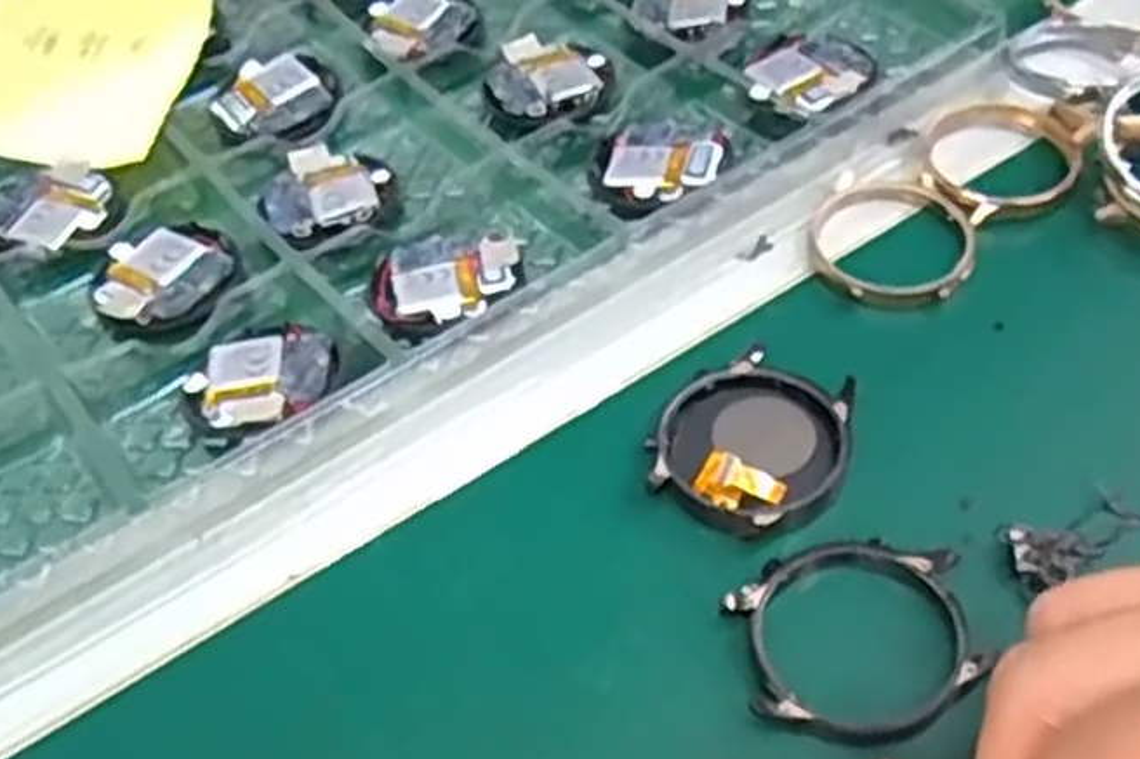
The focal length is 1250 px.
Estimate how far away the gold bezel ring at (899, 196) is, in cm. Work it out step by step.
Edge pixels: (806, 242), (976, 242)
Real size ≈ 4.7 cm
Apparent size = 976 - 806 = 170 px
Distance from the camera = focal length * real size / apparent size = 1250 * 4.7 / 170 = 34.6 cm
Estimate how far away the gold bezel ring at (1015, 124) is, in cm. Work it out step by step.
Edge pixels: (923, 164), (1083, 164)
Real size ≈ 4.7 cm
Apparent size = 1083 - 923 = 160 px
Distance from the camera = focal length * real size / apparent size = 1250 * 4.7 / 160 = 36.7 cm
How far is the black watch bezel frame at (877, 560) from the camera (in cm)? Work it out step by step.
Edge pixels: (750, 656), (996, 656)
Real size ≈ 5.3 cm
Apparent size = 996 - 750 = 246 px
Distance from the camera = focal length * real size / apparent size = 1250 * 5.3 / 246 = 26.9 cm
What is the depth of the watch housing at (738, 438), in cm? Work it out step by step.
Edge pixels: (645, 440), (851, 440)
Real size ≈ 5.0 cm
Apparent size = 851 - 645 = 206 px
Distance from the camera = focal length * real size / apparent size = 1250 * 5.0 / 206 = 30.3 cm
